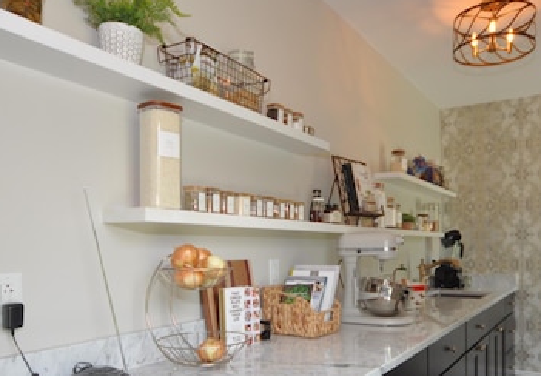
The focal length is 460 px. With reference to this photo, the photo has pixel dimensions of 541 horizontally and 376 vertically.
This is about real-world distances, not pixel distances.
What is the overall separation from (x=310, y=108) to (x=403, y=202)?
1498mm

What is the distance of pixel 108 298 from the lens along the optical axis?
4.51 feet

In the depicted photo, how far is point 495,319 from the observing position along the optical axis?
293 cm

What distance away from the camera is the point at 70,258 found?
1297 millimetres

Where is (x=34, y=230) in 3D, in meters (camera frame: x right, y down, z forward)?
(-0.59, 0.12, 1.23)

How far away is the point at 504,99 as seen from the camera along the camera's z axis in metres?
4.04

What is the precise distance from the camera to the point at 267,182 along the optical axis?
6.83 feet

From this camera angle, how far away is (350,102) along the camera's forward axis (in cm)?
283

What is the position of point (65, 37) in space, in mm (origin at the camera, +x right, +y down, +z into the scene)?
(-467, -338, 1180)

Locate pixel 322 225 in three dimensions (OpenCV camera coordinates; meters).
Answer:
(0.23, 0.17, 1.95)

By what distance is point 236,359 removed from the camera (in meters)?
1.42

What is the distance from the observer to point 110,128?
1446 millimetres

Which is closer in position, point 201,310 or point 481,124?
point 201,310

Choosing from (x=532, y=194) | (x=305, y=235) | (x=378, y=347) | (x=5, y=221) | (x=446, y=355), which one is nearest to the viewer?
(x=5, y=221)

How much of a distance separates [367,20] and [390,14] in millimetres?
145

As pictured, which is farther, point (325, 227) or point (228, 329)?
point (325, 227)

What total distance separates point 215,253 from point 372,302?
797mm

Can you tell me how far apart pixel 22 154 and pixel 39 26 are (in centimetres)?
31

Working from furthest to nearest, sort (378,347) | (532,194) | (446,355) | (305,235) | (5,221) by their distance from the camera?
(532,194), (305,235), (446,355), (378,347), (5,221)

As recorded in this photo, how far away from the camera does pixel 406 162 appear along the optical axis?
3.20 m

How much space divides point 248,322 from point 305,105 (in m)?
1.20

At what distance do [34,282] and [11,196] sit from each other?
0.73 ft

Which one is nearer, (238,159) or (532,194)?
(238,159)
